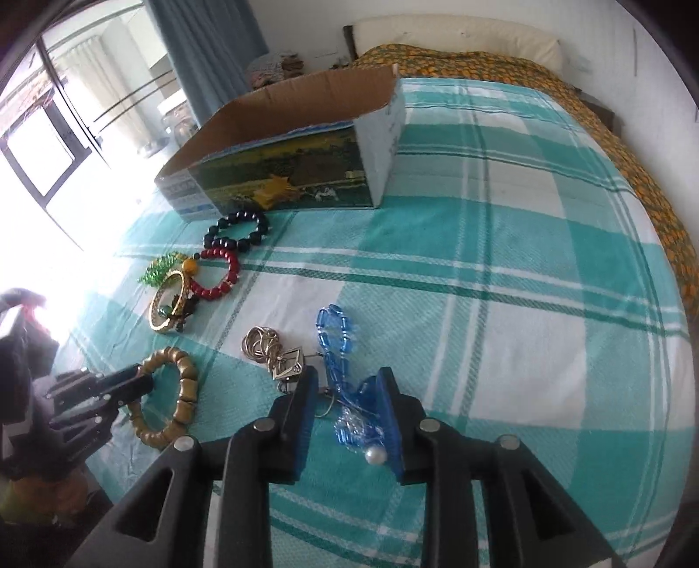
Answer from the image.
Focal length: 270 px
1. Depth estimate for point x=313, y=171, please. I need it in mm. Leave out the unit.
203
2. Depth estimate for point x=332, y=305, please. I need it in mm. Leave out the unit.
182
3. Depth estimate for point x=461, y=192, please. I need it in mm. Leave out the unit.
211
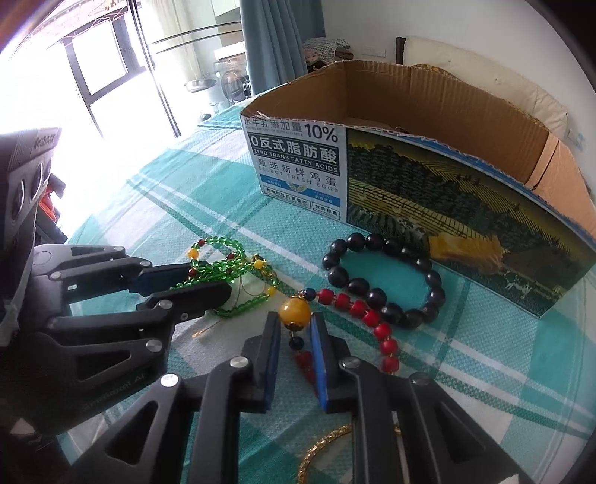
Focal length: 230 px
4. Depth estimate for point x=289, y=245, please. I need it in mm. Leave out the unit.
166
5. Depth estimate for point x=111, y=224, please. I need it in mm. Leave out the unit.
229
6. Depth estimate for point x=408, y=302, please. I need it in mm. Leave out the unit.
128
